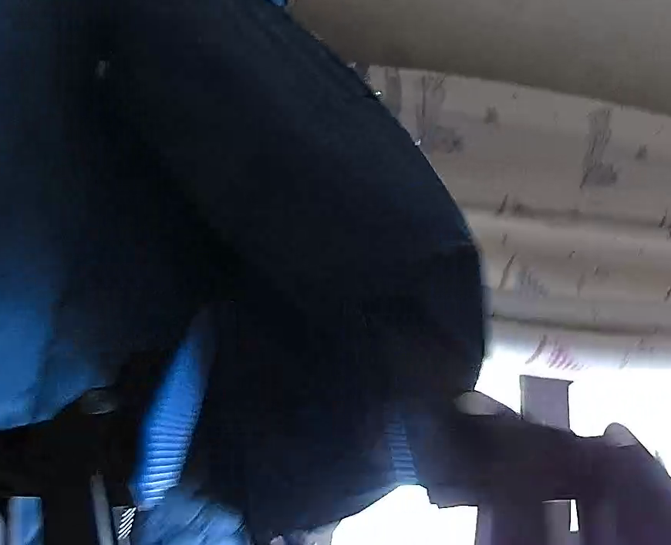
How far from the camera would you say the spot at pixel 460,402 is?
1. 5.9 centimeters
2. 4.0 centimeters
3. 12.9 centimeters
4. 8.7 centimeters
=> 4
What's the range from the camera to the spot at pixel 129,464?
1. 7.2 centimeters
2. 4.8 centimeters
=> 1
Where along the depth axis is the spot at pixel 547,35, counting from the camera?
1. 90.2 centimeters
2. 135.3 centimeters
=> 1
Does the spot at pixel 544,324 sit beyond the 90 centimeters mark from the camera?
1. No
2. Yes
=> 1
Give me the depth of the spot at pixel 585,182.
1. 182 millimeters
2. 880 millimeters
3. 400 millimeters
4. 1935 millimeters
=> 2
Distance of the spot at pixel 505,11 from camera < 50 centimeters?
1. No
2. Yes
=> 1
